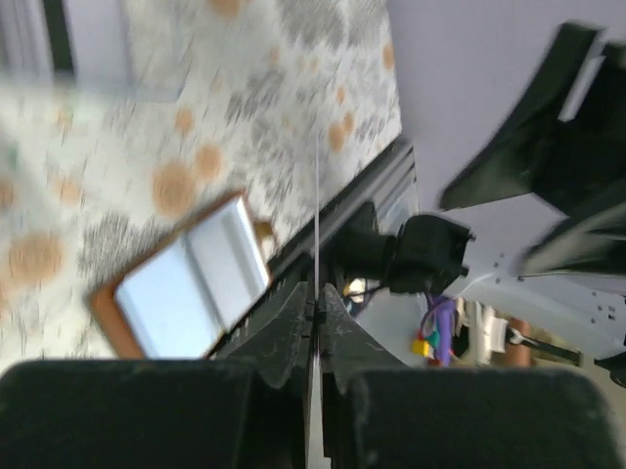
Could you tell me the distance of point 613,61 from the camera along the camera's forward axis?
0.226 m

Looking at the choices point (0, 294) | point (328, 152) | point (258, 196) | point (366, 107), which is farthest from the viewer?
point (366, 107)

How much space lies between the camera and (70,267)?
251 mm

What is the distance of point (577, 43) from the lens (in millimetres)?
222

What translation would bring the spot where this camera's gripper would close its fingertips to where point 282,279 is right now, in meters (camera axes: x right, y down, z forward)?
(-0.033, 0.027, 0.290)

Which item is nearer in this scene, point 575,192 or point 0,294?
point 0,294

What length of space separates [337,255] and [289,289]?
3.81 inches

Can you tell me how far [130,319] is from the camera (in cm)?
27.7

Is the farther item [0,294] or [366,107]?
[366,107]

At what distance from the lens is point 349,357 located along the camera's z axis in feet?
0.268

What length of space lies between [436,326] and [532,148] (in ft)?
2.433

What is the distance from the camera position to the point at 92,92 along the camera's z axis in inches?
10.11

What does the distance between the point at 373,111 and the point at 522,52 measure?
232 mm

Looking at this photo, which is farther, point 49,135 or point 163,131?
point 163,131

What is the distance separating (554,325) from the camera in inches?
17.56

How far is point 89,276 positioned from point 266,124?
0.705 ft

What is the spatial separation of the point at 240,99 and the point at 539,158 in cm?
24.5

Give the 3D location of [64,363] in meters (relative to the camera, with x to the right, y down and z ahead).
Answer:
(-0.020, 0.010, 0.034)

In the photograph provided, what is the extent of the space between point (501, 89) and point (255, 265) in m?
0.496

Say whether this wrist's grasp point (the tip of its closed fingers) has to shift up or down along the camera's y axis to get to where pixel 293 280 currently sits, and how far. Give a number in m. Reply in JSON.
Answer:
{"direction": "down", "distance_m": 0.030}

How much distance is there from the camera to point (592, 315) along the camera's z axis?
436 mm

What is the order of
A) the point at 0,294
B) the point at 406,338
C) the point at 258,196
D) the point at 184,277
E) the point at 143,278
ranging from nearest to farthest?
1. the point at 0,294
2. the point at 143,278
3. the point at 184,277
4. the point at 258,196
5. the point at 406,338

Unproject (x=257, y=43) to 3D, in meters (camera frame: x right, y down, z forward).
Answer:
(-0.051, -0.175, 0.386)

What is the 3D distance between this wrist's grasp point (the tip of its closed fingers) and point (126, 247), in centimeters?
18.3

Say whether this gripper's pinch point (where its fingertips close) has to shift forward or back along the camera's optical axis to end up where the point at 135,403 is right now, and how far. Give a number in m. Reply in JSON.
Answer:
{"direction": "back", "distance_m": 0.118}

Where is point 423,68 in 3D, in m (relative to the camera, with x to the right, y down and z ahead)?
(0.177, -0.267, 0.674)

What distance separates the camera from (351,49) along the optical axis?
547 millimetres
